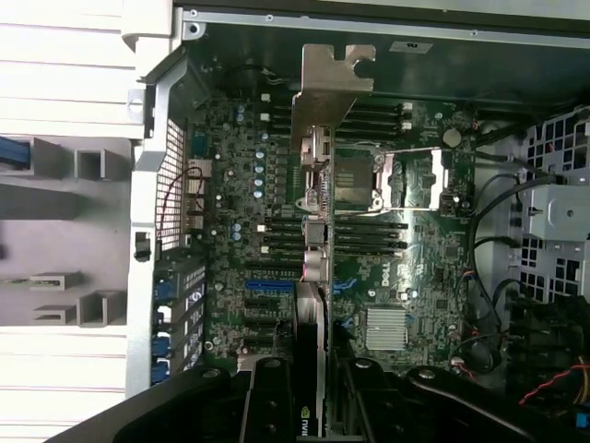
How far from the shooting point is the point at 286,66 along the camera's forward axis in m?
0.32

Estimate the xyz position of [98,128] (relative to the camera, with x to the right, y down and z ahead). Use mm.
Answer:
(-219, -108, 401)

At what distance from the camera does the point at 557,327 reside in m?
0.33

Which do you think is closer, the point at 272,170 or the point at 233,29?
the point at 233,29

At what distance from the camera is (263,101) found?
0.38 metres

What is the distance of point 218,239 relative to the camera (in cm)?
38.8

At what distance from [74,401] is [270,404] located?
436mm

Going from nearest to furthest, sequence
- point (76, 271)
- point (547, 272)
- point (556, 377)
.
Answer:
point (556, 377) < point (547, 272) < point (76, 271)

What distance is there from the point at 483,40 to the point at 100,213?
0.39 metres

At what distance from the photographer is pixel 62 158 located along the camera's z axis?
0.40 m

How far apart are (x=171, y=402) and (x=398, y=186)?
0.35 m

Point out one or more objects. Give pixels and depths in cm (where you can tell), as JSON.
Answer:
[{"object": "processor socket", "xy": [355, 179], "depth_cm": 38.8}, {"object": "silver bracket", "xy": [326, 88]}]

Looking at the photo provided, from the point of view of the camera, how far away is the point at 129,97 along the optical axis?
0.820ft

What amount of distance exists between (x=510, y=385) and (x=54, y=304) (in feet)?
1.59

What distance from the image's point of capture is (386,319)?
39.1cm

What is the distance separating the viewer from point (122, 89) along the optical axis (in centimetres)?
40.1

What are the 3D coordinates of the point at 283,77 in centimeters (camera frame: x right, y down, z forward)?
(-1.1, -14.5, 35.6)

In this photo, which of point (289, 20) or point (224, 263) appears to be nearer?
point (289, 20)
